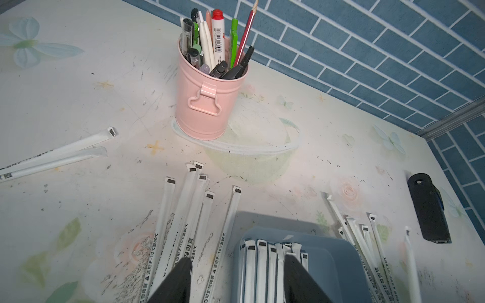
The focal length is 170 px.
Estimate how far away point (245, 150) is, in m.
0.312
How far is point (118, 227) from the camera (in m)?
0.199
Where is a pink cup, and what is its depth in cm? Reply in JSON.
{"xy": [206, 95], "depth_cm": 21.1}
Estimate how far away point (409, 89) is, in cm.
52.1
